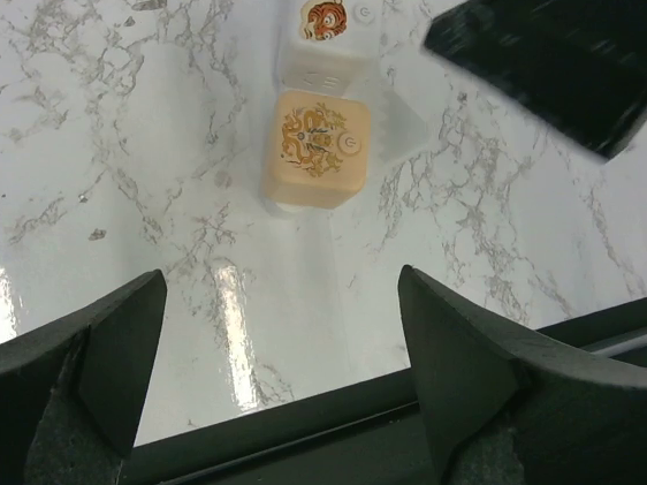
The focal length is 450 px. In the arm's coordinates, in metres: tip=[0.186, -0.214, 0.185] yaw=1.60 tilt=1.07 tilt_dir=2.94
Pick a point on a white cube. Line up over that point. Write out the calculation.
White cube: at (330, 17)
Spot straight below the gripper: (185, 288)
Error right in the picture ≈ 0.064 m
Error up in the picture ≈ 0.159 m
Picture right, in the arm's axes = (cos(yaw), sin(yaw)) = (cos(1.60), sin(1.60)) = (-0.029, 1.000)
Picture up, in the arm's axes = (-sin(yaw), cos(yaw)) = (-1.000, -0.029)
Move = error right × picture right + error up × picture up = 0.064 × (-0.029, 1.000) + 0.159 × (-1.000, -0.029) = (-0.161, 0.059) m
New position = tip + move = (0.186, -0.214) + (-0.161, 0.059) = (0.025, -0.155) m
Length of the move = √((-0.161)² + 0.059²) = 0.171 m
Lined up before moving (within 0.02 m)? 0.171 ≥ 0.02, so no
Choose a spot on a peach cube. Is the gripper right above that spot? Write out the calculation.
Peach cube: at (313, 149)
Spot straight below the gripper: (185, 288)
Error right in the picture ≈ 0.053 m
Error up in the picture ≈ 0.077 m
Picture right, in the arm's axes = (cos(yaw), sin(yaw)) = (cos(1.60), sin(1.60)) = (-0.029, 1.000)
Picture up, in the arm's axes = (-sin(yaw), cos(yaw)) = (-1.000, -0.029)
Move = error right × picture right + error up × picture up = 0.053 × (-0.029, 1.000) + 0.077 × (-1.000, -0.029) = (-0.079, 0.051) m
New position = tip + move = (0.186, -0.214) + (-0.079, 0.051) = (0.107, -0.163) m
Length of the move = √((-0.079)² + 0.051²) = 0.094 m
Lined up (within 0.02 m)? 0.094 ≥ 0.02, so no
